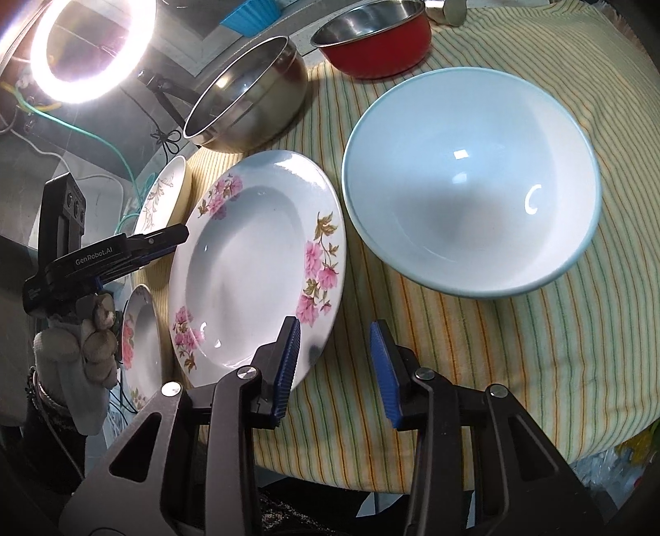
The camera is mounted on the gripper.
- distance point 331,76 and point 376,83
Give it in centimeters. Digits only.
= 7.0
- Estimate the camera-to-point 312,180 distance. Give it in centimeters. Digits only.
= 16.1
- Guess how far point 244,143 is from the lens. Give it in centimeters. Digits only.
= 22.3
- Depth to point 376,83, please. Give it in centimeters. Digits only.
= 19.3
